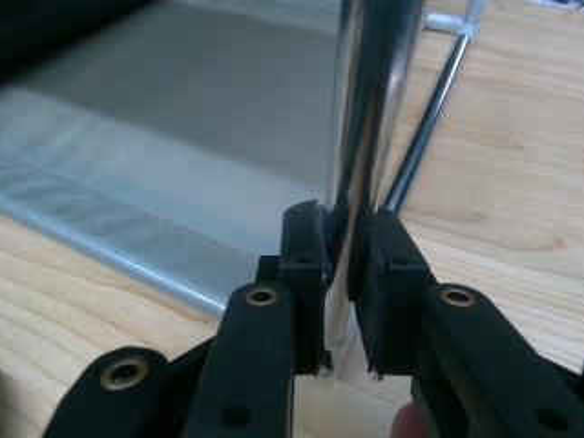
Tell me how far into the scene the upright chrome post sits, measured from the camera. (in inches)
Answer skip if you can't see it.
2.3 inches.
distance camera the spot at pixel (x=53, y=294)
(in inches)
6.3 inches.
